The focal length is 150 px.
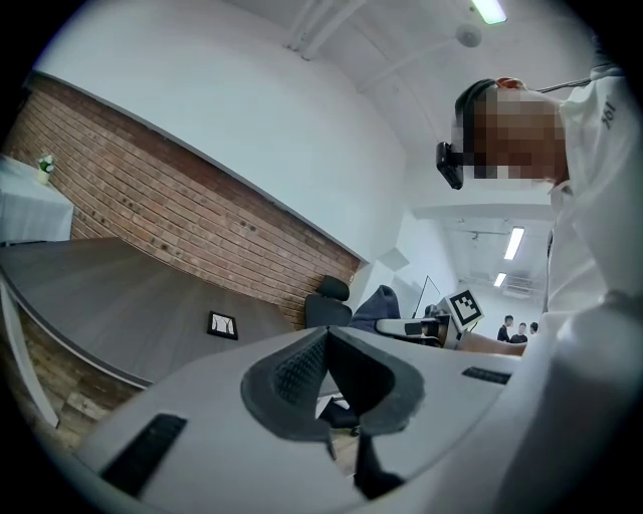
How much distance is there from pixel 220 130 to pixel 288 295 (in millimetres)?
1242

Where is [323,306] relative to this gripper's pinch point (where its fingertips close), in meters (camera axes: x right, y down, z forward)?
(-0.013, 0.369, 1.086)

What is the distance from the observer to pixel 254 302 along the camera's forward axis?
932 millimetres

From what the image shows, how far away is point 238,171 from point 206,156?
21.8 cm

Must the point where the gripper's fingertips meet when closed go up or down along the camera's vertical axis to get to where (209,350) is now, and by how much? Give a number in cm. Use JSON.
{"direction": "down", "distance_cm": 23.4}

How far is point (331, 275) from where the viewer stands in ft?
4.569

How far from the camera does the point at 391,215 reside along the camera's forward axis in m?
1.483

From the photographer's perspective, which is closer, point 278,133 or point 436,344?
point 436,344

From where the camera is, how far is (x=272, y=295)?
3.607 ft

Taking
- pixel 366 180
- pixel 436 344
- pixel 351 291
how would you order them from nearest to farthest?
pixel 436 344, pixel 366 180, pixel 351 291

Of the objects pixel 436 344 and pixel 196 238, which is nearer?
pixel 436 344

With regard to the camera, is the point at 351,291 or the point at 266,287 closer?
the point at 266,287

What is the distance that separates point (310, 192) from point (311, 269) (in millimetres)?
618

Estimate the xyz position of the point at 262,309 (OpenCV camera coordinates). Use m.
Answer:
(-0.386, 0.348, 0.893)

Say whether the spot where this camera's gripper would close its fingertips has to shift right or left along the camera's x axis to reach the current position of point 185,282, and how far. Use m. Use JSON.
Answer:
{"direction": "left", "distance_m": 0.745}

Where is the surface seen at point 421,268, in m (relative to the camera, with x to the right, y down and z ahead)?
(1.567, 0.220, 2.188)

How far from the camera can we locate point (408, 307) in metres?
2.071

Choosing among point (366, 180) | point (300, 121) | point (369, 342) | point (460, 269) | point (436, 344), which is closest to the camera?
point (369, 342)

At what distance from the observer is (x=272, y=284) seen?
109.3 cm

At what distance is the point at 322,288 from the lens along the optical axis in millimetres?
1232

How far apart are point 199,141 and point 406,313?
2883 millimetres

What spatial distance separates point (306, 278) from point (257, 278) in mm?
402

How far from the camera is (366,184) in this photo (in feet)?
4.353

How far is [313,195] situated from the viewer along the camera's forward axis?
3.440ft

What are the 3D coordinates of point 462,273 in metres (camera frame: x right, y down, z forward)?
(4.635, 0.625, 4.007)

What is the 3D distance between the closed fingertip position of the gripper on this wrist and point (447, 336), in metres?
0.205

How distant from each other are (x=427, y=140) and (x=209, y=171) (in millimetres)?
2332
